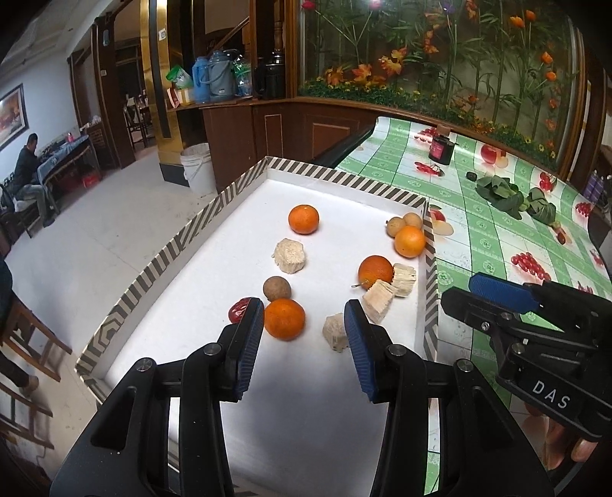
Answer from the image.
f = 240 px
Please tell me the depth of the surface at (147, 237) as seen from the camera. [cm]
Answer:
142.1 cm
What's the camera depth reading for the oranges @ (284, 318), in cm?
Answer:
15.8 cm
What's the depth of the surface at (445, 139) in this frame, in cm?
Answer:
43.5 cm
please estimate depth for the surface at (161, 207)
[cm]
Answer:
169.3 cm
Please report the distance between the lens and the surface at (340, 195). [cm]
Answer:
30.3 cm
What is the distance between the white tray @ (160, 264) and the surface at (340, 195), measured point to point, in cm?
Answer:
23.0 cm
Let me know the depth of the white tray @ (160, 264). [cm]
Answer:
17.2 cm
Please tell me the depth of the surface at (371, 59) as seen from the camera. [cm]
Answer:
92.4 cm
